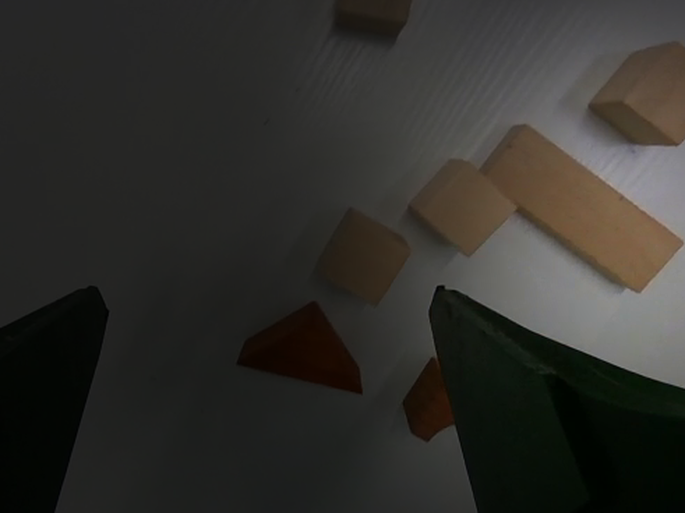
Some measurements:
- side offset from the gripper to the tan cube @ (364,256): 39 mm to the right.
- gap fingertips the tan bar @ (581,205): 162 mm.
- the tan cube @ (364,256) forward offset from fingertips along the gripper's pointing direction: 60 mm.
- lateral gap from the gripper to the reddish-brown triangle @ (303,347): 13 mm to the right.
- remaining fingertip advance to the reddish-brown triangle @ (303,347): 36 mm.
